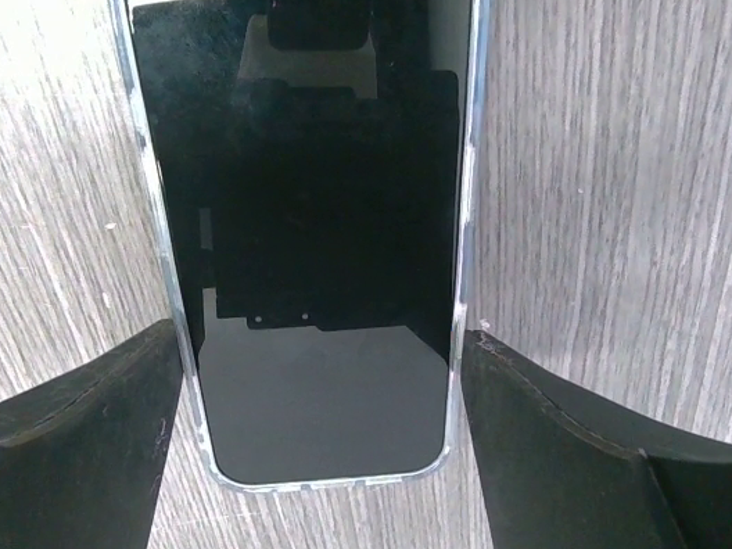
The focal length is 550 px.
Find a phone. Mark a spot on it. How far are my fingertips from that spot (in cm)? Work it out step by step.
Where the fingertips would meet: at (320, 341), depth ≈ 14.9 cm
Phone: at (305, 78), depth ≈ 11.3 cm
Forward = object depth − fingertip depth = 11.3 − 14.9 = -3.6 cm
Right of the fingertips ≈ -0.2 cm
Down from the fingertips ≈ -5.9 cm
Total distance = √(forward² + right² + down²) = √((-3.6)² + (-0.2)² + (-5.9)²) = 6.9 cm
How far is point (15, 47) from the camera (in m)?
0.12
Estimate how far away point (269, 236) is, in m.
0.13
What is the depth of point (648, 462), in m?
0.06
